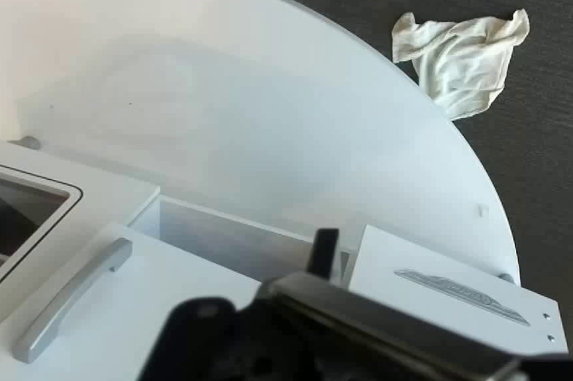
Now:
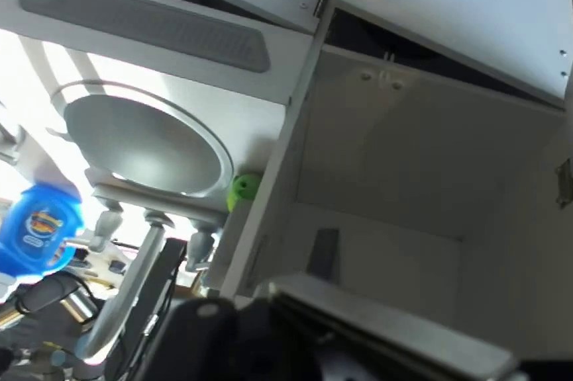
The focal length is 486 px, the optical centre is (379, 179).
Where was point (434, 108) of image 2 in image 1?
out of view
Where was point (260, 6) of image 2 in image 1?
out of view
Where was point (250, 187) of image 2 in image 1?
out of view
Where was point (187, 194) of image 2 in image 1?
out of view
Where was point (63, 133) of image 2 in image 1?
out of view
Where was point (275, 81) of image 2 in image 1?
out of view
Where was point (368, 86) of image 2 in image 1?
out of view
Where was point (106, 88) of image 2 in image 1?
out of view
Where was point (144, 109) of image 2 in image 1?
out of view
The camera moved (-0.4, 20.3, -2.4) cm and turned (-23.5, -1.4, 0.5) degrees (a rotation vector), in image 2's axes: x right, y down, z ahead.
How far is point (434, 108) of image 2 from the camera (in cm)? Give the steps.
In image 1: out of view, so can't triangulate
Depth by eye ≈ 47.4 cm
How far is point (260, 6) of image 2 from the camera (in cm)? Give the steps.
In image 1: out of view, so can't triangulate
Depth by eye ≈ 42.0 cm
